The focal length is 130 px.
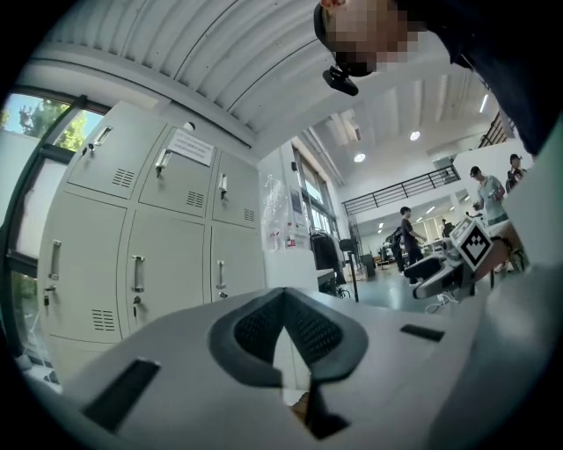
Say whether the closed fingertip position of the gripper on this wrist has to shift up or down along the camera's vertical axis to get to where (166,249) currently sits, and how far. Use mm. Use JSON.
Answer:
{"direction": "down", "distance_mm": 31}

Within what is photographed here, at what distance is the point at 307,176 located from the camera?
4.271 m

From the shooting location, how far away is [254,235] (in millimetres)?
687

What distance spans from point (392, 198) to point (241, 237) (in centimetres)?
617.6

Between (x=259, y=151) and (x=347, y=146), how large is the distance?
4.460 m

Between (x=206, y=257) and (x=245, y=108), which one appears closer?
(x=206, y=257)

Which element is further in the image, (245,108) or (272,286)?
(245,108)

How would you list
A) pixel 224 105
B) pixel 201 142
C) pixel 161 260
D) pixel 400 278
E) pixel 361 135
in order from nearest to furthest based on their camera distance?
pixel 161 260 < pixel 201 142 < pixel 224 105 < pixel 400 278 < pixel 361 135

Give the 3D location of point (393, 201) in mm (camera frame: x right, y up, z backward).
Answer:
(4524, 886, -4457)

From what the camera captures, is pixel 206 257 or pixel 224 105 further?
pixel 224 105

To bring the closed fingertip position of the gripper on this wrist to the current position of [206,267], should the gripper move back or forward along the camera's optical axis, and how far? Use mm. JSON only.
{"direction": "forward", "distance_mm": 334}

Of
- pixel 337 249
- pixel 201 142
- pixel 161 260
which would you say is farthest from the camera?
pixel 337 249

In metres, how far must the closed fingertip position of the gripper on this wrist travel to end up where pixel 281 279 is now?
0.612

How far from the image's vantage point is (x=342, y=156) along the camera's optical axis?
4.902 m

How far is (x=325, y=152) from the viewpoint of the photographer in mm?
4451

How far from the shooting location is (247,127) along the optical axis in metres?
1.472

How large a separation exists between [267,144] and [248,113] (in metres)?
0.453

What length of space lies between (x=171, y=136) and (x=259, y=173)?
1.818 feet

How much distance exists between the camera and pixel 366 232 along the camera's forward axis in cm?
511.1

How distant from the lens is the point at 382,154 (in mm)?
4449

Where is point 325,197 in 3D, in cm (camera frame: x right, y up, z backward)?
(182.8, 109.8, -537.0)

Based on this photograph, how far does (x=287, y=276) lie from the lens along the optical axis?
0.715 meters

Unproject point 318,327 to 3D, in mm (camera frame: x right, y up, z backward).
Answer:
(21, -60, -64)

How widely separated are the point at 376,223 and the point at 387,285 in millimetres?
3043

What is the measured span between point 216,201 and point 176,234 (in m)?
0.228

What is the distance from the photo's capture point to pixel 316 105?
106.1 centimetres

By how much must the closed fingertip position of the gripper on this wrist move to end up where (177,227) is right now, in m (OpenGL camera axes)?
(-0.378, 0.040, -0.290)
